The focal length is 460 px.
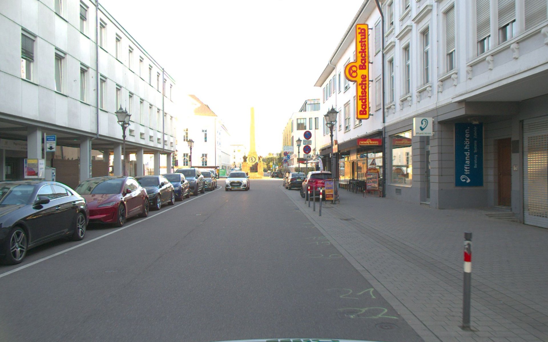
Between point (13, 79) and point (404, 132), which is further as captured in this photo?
point (404, 132)

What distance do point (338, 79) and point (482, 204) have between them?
26.0 metres

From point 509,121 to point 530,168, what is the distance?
193 cm

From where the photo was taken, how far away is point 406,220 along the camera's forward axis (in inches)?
576

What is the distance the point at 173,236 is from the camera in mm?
11174

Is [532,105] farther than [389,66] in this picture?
No

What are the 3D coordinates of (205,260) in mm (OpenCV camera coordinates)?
(-1263, 1527, 8033)

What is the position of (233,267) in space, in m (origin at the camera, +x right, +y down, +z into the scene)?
(-0.71, 1.50, 7.26)

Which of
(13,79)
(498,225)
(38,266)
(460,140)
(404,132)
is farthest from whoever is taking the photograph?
(404,132)

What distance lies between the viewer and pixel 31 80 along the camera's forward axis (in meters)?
21.2

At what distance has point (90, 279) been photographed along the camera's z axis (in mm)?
6630

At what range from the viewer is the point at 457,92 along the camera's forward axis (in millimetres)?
16414

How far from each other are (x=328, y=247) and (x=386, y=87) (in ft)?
60.0

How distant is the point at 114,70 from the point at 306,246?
26800 millimetres

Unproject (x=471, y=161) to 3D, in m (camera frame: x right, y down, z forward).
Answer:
(7.65, -0.24, 18.24)

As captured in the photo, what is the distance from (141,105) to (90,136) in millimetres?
12898

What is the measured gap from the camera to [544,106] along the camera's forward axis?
14399 mm

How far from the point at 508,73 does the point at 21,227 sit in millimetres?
12562

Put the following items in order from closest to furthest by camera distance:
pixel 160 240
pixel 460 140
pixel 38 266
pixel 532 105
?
pixel 38 266
pixel 160 240
pixel 532 105
pixel 460 140

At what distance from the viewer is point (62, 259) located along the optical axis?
8345 millimetres

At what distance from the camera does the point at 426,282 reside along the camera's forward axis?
254 inches

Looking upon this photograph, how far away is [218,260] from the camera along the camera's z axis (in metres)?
8.07

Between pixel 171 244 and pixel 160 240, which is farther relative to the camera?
pixel 160 240
